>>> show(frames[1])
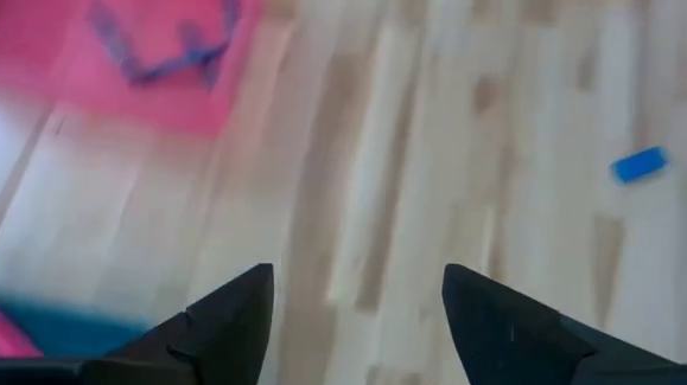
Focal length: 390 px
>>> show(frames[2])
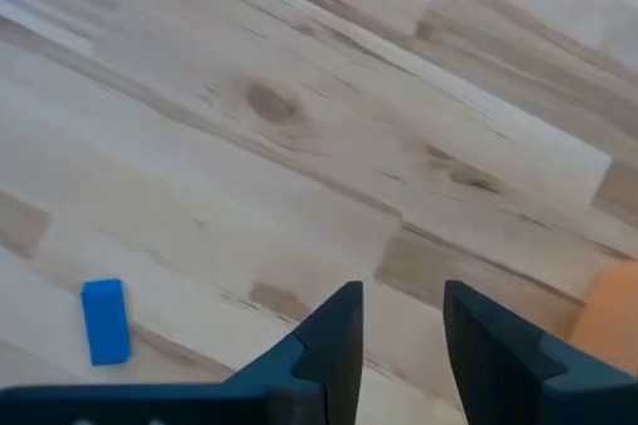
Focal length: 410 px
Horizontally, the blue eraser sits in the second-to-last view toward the right.
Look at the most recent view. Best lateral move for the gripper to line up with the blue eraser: left.
